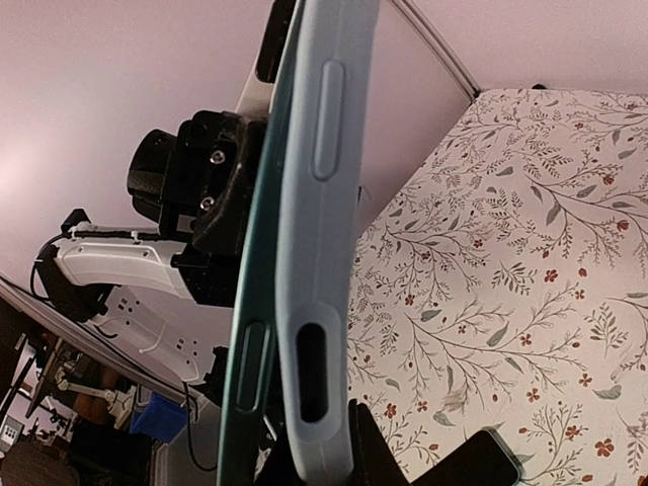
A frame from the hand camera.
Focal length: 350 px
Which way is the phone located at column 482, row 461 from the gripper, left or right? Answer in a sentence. To line up with the phone located at column 482, row 461, the gripper must shift right.
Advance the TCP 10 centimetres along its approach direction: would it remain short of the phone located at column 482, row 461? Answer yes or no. No.
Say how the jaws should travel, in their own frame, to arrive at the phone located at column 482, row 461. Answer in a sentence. Using the gripper's own axes, the move from the fingertips to the phone located at column 482, row 461 is 14.9 centimetres right, 21.2 centimetres down and 8.3 centimetres forward.
